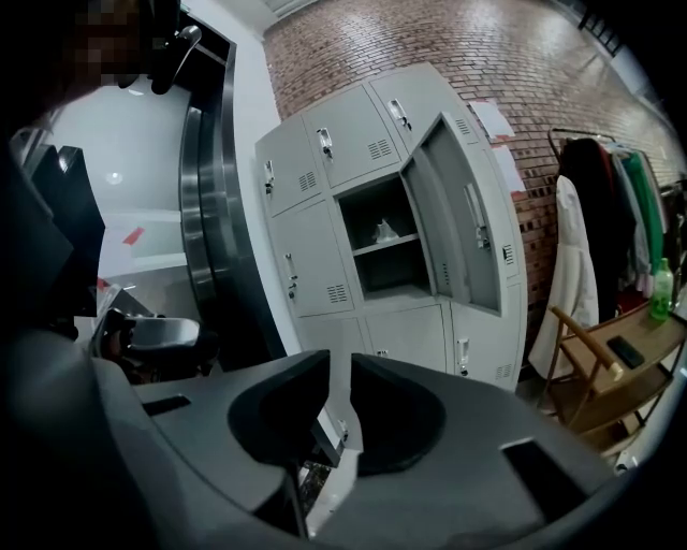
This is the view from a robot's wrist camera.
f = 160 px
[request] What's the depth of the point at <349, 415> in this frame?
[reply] 0.696 m
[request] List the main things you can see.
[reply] Lockers, brick wall, clothes rack, small wooden table, green bottle, phone-like dark object, gripper.
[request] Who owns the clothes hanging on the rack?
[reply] I can't tell from the photo.
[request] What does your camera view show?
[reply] A tilted fisheye view shows a gripper in front of grey metal lockers, one of them open with something whitish on its shelf, with a brick wall behind and hanging clothes and a small wooden table to the right.
